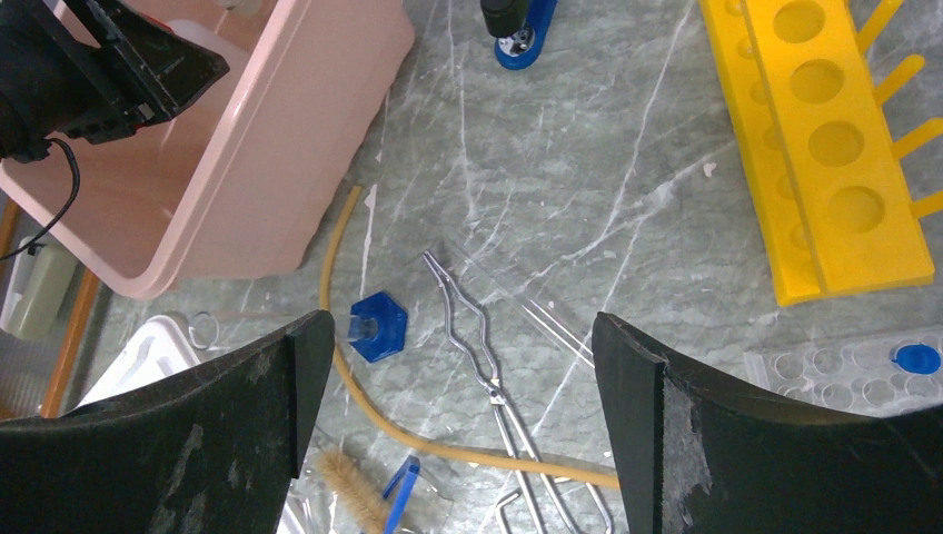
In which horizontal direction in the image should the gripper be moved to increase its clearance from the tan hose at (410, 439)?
right

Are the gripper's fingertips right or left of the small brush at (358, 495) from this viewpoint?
right

